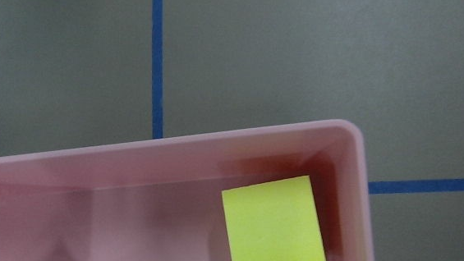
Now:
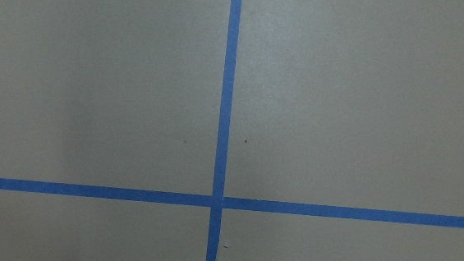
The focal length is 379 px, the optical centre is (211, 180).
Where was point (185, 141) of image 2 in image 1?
out of view
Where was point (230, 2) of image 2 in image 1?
out of view
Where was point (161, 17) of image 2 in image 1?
out of view
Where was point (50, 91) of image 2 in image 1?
[431, 82]
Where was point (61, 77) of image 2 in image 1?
[439, 66]
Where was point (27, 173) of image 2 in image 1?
[428, 173]
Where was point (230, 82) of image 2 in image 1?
out of view
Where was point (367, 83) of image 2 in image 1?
out of view
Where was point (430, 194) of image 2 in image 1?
out of view
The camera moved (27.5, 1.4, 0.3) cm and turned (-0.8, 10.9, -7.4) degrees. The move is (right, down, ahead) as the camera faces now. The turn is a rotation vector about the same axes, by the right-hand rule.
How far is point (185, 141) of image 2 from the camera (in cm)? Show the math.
In image 1: out of view, so can't triangulate
Estimated depth ≈ 34.0 cm
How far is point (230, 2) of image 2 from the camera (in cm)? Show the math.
In image 1: out of view, so can't triangulate
Estimated depth ≈ 35.9 cm
